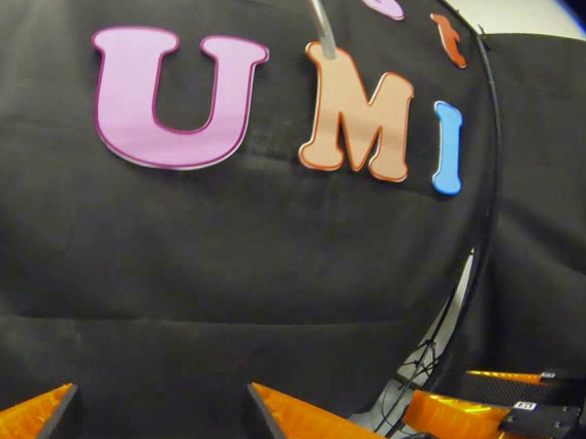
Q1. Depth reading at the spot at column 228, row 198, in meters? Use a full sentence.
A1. The distance between the camera and the spot at column 228, row 198 comes out to 0.545 meters.

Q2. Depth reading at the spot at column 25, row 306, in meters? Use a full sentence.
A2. The distance between the camera and the spot at column 25, row 306 comes out to 0.366 meters.

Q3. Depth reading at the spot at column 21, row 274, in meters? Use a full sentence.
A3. The distance between the camera and the spot at column 21, row 274 comes out to 0.360 meters.

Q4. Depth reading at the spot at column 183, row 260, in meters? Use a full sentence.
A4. The distance between the camera and the spot at column 183, row 260 comes out to 0.515 meters.

